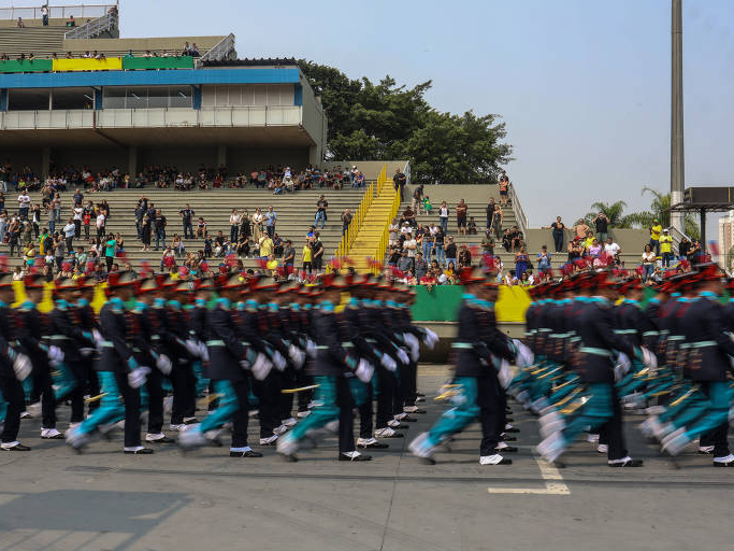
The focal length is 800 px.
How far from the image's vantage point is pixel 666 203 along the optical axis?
35.4 metres

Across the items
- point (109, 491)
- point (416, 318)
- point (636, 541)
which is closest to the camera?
point (636, 541)

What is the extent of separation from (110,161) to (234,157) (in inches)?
262

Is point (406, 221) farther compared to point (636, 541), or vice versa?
point (406, 221)

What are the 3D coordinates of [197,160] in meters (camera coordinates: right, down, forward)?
(-8.68, -5.85, 40.94)

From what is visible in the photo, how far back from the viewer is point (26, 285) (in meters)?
10.1

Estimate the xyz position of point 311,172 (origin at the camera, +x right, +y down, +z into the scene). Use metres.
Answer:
(-2.50, -4.60, 35.78)

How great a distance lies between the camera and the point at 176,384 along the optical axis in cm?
1059

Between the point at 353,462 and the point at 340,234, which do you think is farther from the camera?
the point at 340,234

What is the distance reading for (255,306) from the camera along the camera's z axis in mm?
9452

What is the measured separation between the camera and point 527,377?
11.6 meters

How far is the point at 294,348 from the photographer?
1083 cm

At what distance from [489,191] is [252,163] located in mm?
12974

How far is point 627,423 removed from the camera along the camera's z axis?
36.7 ft

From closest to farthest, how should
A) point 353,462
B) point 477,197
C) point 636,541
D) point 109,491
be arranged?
point 636,541 < point 109,491 < point 353,462 < point 477,197

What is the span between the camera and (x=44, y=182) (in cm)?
3909

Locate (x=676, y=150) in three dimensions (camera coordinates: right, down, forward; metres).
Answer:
(11.11, -4.50, 28.38)

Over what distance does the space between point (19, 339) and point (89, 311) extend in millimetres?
1144

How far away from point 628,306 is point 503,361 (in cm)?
305

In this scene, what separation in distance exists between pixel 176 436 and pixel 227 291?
7.78 ft

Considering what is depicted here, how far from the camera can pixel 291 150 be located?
40.7m

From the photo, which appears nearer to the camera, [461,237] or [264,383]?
[264,383]

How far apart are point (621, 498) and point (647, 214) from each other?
110 feet
